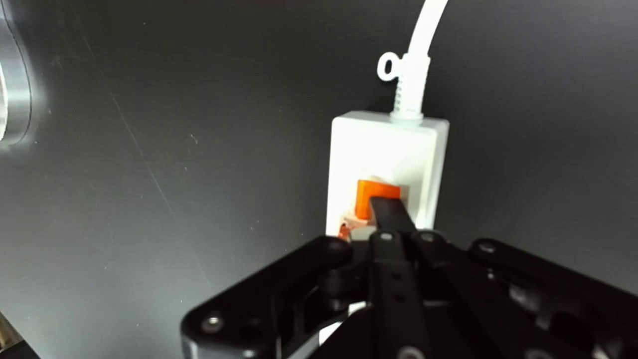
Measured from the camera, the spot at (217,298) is nine centimetres away.
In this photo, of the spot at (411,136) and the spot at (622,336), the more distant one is the spot at (411,136).
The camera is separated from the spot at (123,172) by thirty-two centimetres.
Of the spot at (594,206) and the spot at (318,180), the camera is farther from the spot at (318,180).
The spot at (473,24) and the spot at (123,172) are twenty-nine centimetres apart.
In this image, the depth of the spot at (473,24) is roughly seventeen centimetres.
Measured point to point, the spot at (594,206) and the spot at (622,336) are ten centimetres apart.
